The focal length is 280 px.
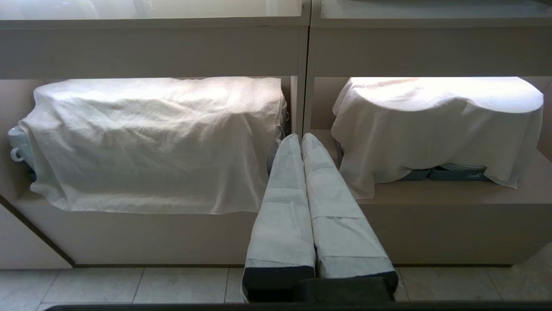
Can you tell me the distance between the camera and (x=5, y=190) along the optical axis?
78.3cm

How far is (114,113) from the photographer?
0.79m

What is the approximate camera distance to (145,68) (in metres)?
0.51

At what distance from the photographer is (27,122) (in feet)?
2.52

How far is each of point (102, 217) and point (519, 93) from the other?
1225 mm

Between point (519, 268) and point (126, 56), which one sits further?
point (519, 268)

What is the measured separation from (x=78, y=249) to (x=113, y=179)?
377 mm

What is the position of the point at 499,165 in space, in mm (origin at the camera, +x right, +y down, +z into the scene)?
(603, 17, 754)

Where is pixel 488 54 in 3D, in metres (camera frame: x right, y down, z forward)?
(0.370, -0.184, 0.487)

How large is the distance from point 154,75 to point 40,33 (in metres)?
0.18

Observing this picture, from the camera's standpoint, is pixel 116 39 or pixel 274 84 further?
pixel 274 84

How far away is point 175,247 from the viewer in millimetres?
971

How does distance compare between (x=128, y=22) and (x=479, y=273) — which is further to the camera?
(x=479, y=273)

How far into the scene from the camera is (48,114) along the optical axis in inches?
31.41

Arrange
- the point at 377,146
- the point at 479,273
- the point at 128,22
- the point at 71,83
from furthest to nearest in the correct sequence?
the point at 479,273, the point at 71,83, the point at 377,146, the point at 128,22

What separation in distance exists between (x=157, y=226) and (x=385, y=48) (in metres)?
0.80

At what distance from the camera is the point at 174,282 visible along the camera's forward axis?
1.04 m

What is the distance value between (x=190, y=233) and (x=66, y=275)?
0.58m

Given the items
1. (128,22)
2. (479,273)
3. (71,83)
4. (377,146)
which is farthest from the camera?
(479,273)

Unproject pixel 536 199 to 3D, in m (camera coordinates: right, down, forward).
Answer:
(0.752, 0.117, 0.807)

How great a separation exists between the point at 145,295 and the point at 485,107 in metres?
1.22

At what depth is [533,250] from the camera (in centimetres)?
98.0

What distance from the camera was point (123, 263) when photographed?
105.0 centimetres
